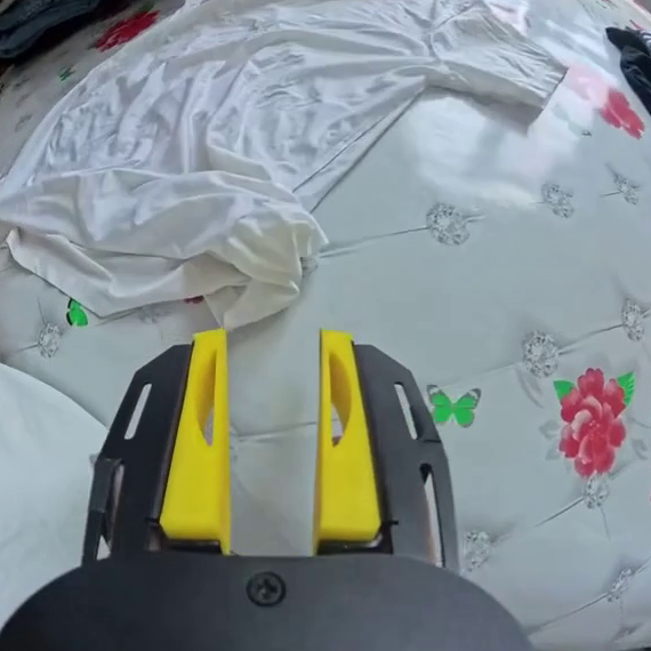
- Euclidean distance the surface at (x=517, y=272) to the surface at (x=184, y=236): 0.224 m
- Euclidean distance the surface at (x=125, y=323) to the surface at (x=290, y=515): 0.166 m
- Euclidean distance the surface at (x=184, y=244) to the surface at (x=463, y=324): 0.186 m
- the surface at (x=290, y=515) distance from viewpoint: 0.161 m
